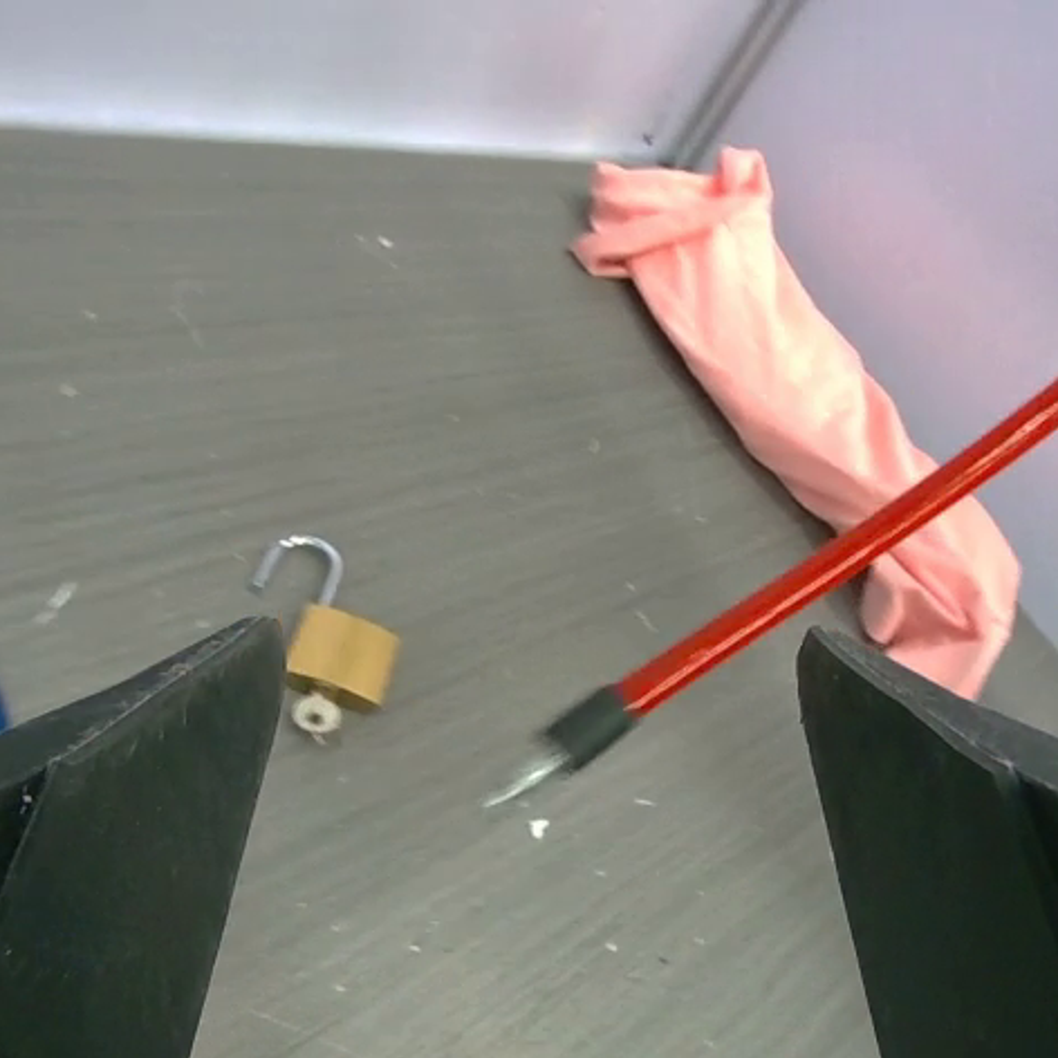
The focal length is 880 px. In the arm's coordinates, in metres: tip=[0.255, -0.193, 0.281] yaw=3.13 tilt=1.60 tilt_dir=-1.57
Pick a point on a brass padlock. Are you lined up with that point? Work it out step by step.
Brass padlock: at (339, 651)
Going straight down, the gripper lands at: (249, 999)
Gap right in the picture: about 0.004 m
Gap up in the picture: about 0.145 m
Picture right, in the arm's axes = (cos(yaw), sin(yaw)) = (cos(3.13), sin(3.13)) = (-1.000, 0.012)
Picture up, in the arm's axes = (-sin(yaw), cos(yaw)) = (-0.012, -1.000)
Move = gap right * picture right + gap up * picture up = 0.004 * (-1.000, 0.012) + 0.145 * (-0.012, -1.000) = (-0.006, -0.145) m
New position = tip + move = (0.255, -0.193) + (-0.006, -0.145) = (0.249, -0.338) m
Distance to move = sqrt((-0.006)^2 + (-0.145)^2) = 0.145 m
Lined up (within 0.02 m)? 0.145 >= 0.02, so no
